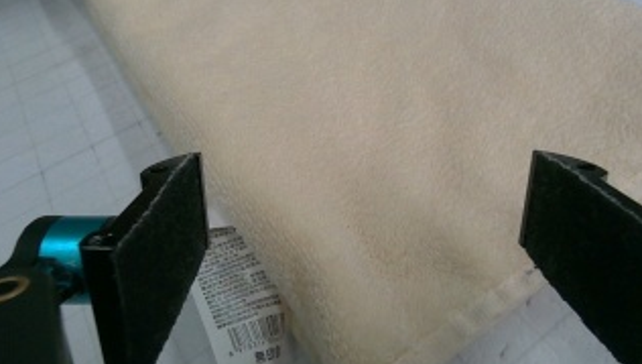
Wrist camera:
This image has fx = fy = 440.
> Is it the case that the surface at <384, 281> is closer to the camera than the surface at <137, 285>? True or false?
false
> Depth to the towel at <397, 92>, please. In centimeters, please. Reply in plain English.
From the lens, the towel at <397, 92> is about 18.8 cm away.
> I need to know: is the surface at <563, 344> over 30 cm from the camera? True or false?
false
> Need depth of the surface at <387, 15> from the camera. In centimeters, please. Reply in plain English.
In camera coordinates, the surface at <387, 15> has a depth of 22.0 cm.
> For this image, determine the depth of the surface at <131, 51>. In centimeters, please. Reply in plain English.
From the look of it, the surface at <131, 51> is 21.0 cm from the camera.
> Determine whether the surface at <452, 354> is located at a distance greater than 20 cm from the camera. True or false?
false
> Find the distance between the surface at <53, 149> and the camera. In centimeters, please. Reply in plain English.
The distance between the camera and the surface at <53, 149> comes out to 20.4 cm.
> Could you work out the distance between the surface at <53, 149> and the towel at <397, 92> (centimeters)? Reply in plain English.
The real-world distance between the surface at <53, 149> and the towel at <397, 92> is approximately 16.0 cm.
